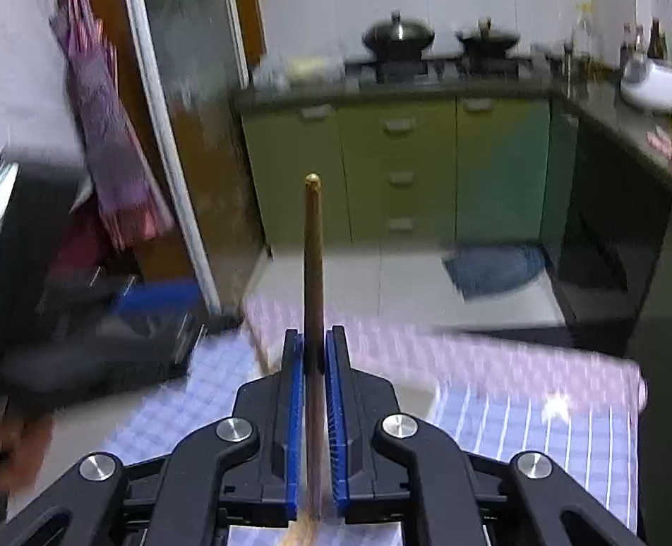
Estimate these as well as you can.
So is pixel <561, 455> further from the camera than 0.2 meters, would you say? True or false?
True
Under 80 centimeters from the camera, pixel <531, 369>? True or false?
True
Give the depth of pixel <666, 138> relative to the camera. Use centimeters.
Approximately 85.9 centimeters
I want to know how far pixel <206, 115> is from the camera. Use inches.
Approximately 56.7 inches
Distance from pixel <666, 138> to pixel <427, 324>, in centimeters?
Approximately 108.3 centimeters
